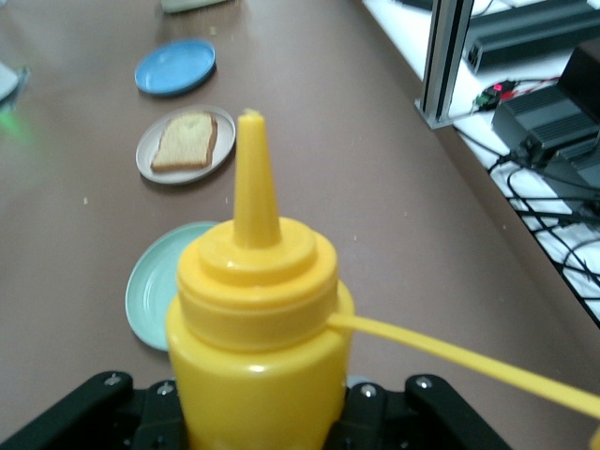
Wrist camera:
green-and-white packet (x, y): no green-and-white packet in view
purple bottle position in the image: purple bottle not visible
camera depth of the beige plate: 25.5 inches
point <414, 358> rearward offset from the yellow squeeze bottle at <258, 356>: 14.3 inches
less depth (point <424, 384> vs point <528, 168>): point <424, 384>
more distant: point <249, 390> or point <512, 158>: point <512, 158>
